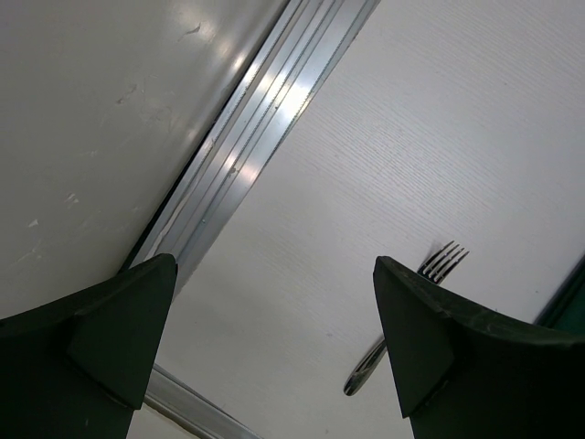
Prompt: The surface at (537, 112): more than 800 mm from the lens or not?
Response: no

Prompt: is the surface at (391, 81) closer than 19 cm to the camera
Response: no

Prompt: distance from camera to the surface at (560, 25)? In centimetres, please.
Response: About 35.0 cm.

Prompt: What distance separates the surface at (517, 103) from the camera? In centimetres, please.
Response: 35.4 cm.

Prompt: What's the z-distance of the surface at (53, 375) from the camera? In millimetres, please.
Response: The camera is 74 mm from the surface at (53, 375).

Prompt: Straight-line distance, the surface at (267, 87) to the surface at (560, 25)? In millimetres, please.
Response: Roughly 296 mm in a straight line.

